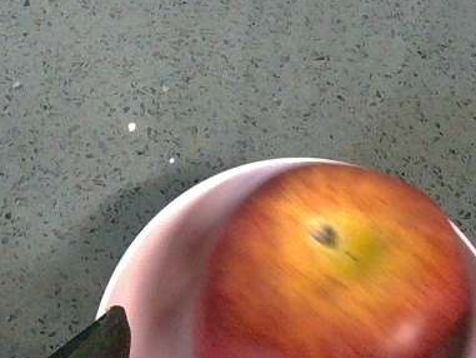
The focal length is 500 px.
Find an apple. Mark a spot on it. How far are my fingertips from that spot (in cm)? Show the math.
Where the fingertips would meet: at (322, 329), depth ≈ 10.2 cm
Apple: at (334, 309), depth ≈ 9.9 cm
Ahead = object depth − fingertip depth = 9.9 − 10.2 = -0.3 cm
Right of the fingertips ≈ 0.2 cm
Down from the fingertips ≈ -0.4 cm
Total distance = √(ahead² + right² + down²) = √((-0.3)² + 0.2² + (-0.4)²) = 0.5 cm
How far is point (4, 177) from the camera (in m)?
0.181
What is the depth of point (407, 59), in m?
0.230
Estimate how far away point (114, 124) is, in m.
0.195
